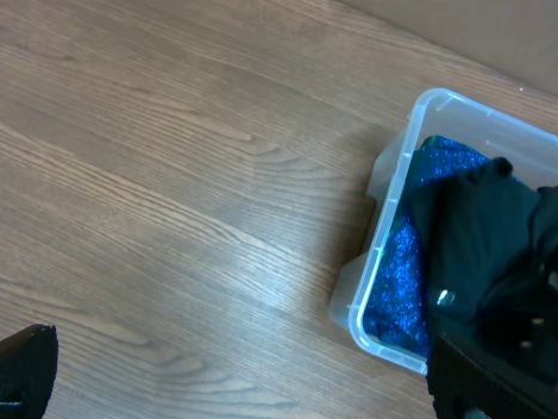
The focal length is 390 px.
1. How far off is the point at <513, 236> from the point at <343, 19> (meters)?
0.390 meters
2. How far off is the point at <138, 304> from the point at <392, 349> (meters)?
0.277 meters
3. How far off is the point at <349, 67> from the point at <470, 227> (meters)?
0.306 meters
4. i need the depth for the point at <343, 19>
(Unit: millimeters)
579 millimeters
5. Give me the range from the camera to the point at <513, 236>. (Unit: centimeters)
36.0 centimeters
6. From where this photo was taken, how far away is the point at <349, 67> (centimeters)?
56.2 centimeters
